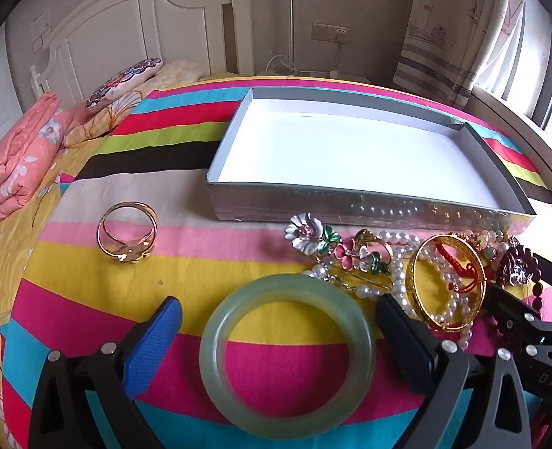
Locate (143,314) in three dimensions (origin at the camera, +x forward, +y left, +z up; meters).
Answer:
(0.109, 0.076, -0.050)

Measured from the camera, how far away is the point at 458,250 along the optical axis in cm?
12.8

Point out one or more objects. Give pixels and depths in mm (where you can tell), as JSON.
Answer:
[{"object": "open silver box", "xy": [369, 208], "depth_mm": 127}, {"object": "gold bangle", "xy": [447, 280]}, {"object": "pale green jade bangle", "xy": [285, 356]}, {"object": "gold ring", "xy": [127, 233]}]

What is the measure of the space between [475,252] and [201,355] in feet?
0.571

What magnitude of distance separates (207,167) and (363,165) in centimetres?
13.1

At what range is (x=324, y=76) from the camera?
2.654 feet

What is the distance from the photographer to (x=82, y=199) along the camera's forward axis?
17.2 centimetres

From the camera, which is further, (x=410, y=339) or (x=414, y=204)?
(x=414, y=204)

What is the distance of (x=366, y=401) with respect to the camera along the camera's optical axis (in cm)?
8.0

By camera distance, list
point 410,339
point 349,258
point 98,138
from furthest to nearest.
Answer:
point 98,138
point 349,258
point 410,339

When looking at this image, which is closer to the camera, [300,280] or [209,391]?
[209,391]

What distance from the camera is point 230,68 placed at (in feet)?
2.900

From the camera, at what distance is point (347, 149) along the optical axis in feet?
0.636

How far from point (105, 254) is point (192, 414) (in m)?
0.122

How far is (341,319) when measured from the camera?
9.7cm

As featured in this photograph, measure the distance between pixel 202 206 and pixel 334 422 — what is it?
0.152 m

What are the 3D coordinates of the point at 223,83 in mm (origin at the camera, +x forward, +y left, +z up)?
(341, 91, 246)

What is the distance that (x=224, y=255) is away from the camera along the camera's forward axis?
133 mm
